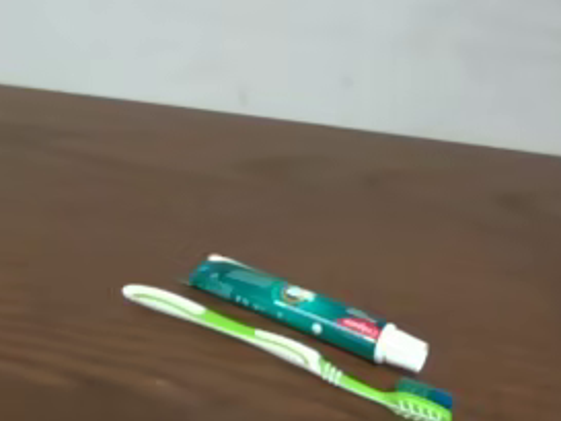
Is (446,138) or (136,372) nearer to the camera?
(136,372)

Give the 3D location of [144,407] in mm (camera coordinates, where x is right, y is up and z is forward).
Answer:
(-64, -93, 310)

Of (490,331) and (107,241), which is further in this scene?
(107,241)

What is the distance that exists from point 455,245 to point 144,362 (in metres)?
0.235

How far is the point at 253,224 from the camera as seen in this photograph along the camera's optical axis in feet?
1.502

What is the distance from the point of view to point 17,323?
0.350 metres

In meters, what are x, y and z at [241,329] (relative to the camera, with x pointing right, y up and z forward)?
(-0.021, -0.063, 0.353)

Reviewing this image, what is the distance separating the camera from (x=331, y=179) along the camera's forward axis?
1.731 ft

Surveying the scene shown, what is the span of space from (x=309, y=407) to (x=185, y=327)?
83 millimetres

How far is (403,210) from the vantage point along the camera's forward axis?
49.7 centimetres

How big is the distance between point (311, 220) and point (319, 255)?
4.2 cm

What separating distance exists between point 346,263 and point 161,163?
0.177 m

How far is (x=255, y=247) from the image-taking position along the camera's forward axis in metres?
0.436

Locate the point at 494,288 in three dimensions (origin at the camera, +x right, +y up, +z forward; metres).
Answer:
(0.137, -0.050, 0.424)

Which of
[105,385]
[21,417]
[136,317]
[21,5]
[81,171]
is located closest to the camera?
[21,417]

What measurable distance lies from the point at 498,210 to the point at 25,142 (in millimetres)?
373

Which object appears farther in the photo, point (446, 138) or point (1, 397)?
point (446, 138)

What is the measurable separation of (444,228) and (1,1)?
42.5cm

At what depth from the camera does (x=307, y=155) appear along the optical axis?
563mm

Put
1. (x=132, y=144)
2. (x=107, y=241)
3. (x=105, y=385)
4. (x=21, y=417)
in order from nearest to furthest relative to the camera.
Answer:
(x=21, y=417), (x=105, y=385), (x=107, y=241), (x=132, y=144)

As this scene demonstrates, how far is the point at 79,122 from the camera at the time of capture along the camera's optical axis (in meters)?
0.571

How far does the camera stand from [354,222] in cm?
47.5

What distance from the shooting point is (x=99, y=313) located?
0.364m
